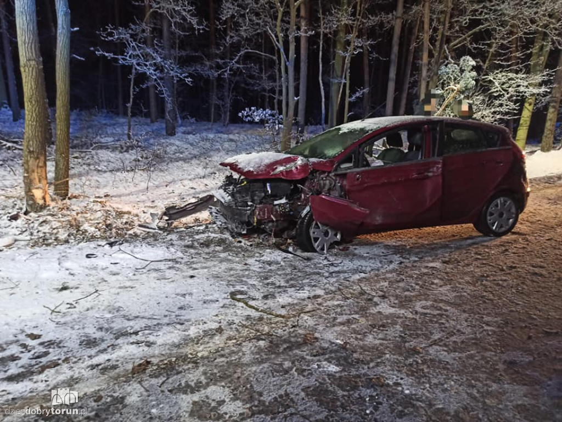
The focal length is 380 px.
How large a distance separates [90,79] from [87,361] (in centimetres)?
3571

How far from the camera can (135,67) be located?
53.5ft

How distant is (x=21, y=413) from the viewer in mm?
2453

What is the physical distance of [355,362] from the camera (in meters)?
3.00

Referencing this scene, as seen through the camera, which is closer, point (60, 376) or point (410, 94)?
point (60, 376)

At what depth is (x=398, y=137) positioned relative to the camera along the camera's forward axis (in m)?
5.84

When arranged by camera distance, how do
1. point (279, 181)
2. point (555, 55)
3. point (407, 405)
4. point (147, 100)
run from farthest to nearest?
point (147, 100)
point (555, 55)
point (279, 181)
point (407, 405)

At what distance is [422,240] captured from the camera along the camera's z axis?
6082 millimetres

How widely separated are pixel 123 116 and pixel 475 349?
92.2 feet

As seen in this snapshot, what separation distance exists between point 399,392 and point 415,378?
229 millimetres

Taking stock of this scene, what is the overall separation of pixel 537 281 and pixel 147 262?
4.93 m

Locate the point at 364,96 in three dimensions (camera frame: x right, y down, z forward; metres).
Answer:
(6.06, -8.35, 27.69)

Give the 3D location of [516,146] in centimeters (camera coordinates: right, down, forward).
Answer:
(386, -105, 624)

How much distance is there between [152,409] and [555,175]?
14.3 m

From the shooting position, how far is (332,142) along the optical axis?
5.89m

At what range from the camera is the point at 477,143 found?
5941 mm

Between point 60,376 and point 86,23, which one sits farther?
point 86,23

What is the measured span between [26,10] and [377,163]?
648cm

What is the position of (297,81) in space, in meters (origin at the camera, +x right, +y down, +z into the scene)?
(1.13, -9.04, 26.56)

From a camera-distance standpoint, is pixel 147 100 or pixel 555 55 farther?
pixel 147 100

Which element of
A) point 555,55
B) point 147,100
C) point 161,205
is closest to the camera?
point 161,205

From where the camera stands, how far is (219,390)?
2670 mm

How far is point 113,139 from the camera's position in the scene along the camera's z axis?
1667cm
